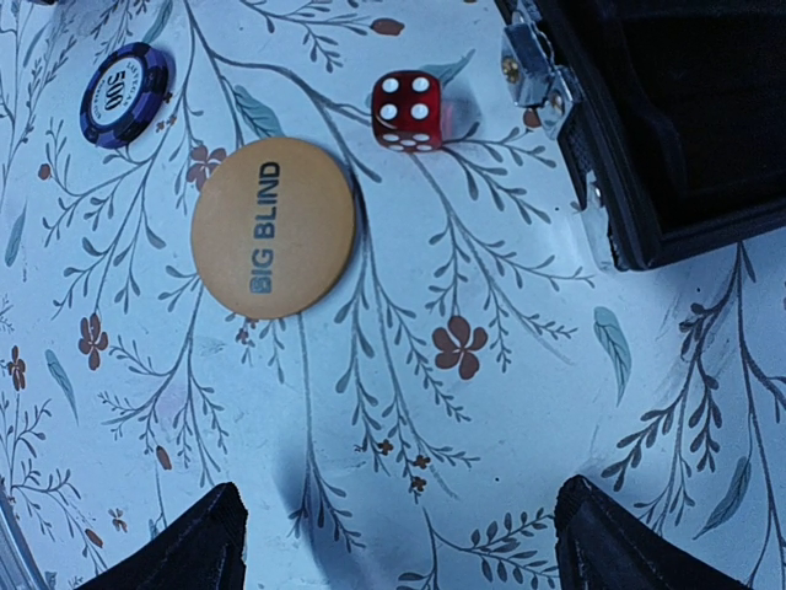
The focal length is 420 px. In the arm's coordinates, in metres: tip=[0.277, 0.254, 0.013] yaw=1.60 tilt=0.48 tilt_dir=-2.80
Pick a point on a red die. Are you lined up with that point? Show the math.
Red die: pixel (408, 97)
Going straight down, the gripper lands at: (405, 492)
Gap right in the picture ≈ 0.005 m
Gap up in the picture ≈ 0.095 m
Picture right, in the arm's axes = (cos(yaw), sin(yaw)) = (cos(1.60), sin(1.60)) = (-0.029, 1.000)
Picture up, in the arm's axes = (-sin(yaw), cos(yaw)) = (-1.000, -0.029)
Move = gap right * picture right + gap up * picture up = 0.005 * (-0.029, 1.000) + 0.095 * (-1.000, -0.029) = (-0.095, 0.002) m
Goal = tip + move = (0.277, 0.254) + (-0.095, 0.002) = (0.182, 0.256) m
Length of the move = sqrt((-0.095)^2 + 0.002^2) = 0.095 m
Lined up (within 0.02 m)? 0.095 >= 0.02, so no
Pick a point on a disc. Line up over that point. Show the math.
Disc: pixel (127, 89)
Going straight down, the gripper lands at: (405, 492)
Gap right in the picture ≈ -0.091 m
Gap up in the picture ≈ 0.124 m
Picture right, in the arm's axes = (cos(yaw), sin(yaw)) = (cos(1.60), sin(1.60)) = (-0.029, 1.000)
Picture up, in the arm's axes = (-sin(yaw), cos(yaw)) = (-1.000, -0.029)
Move = gap right * picture right + gap up * picture up = -0.091 * (-0.029, 1.000) + 0.124 * (-1.000, -0.029) = (-0.121, -0.095) m
Goal = tip + move = (0.277, 0.254) + (-0.121, -0.095) = (0.156, 0.159) m
Length of the move = sqrt((-0.121)^2 + (-0.095)^2) = 0.154 m
Lined up already (within 0.02 m)? 0.154 >= 0.02, so no
